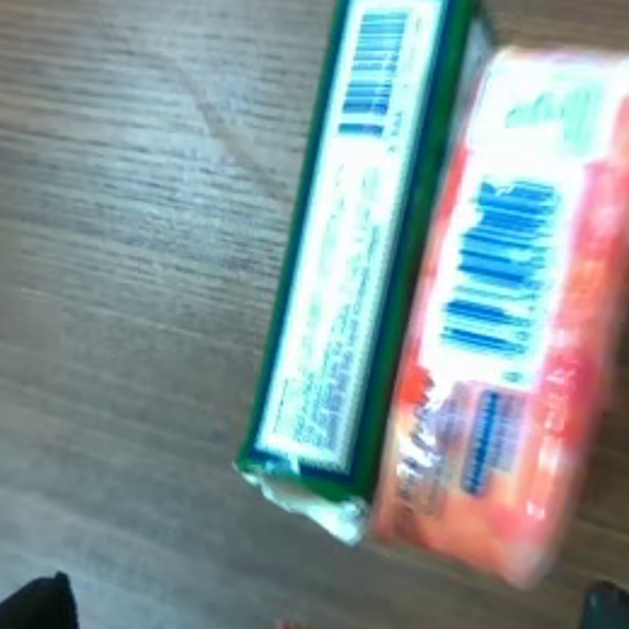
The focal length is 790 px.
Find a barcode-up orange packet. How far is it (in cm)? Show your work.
Location: (543, 211)
Opposite edges: (461, 558), (581, 52)
Size in the image = sqrt((581 - 461)^2 + (558 - 52)^2) = 520 px
True size ≈ 7.2 cm
Depth = focal length * true size / size in the image = 790 * 7.2 / 520 = 10.9 cm
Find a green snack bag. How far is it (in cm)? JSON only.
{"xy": [410, 49], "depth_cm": 13.4}
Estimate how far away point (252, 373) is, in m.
0.178
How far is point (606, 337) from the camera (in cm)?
10.9
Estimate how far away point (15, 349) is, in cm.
19.8
